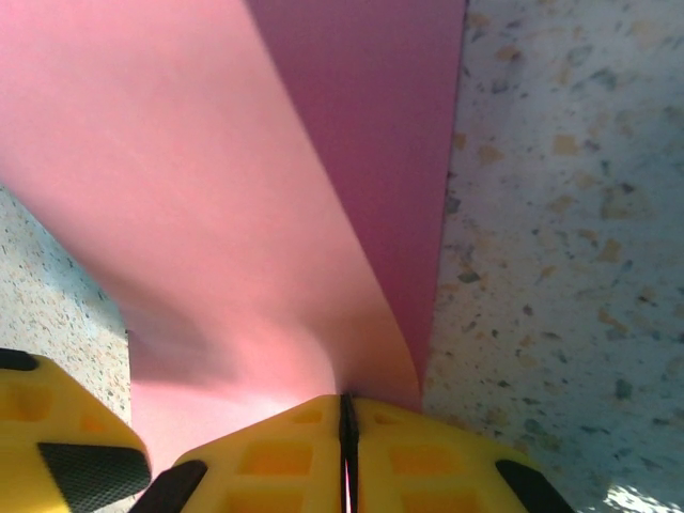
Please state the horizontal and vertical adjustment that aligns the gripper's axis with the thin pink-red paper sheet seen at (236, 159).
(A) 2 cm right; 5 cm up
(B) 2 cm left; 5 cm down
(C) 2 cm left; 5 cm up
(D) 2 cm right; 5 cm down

(C)

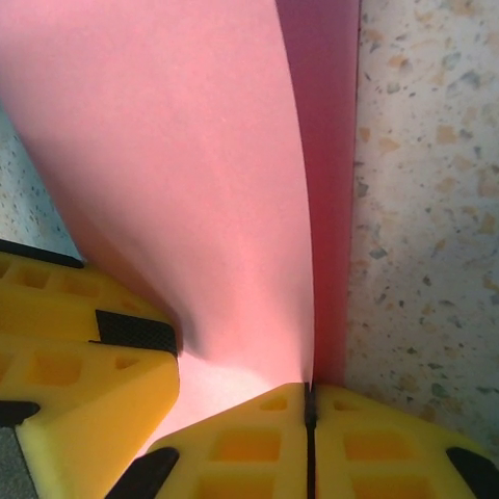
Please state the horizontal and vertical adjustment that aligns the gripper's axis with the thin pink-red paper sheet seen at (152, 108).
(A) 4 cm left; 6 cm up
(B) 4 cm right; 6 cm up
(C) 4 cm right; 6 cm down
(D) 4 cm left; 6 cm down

(A)

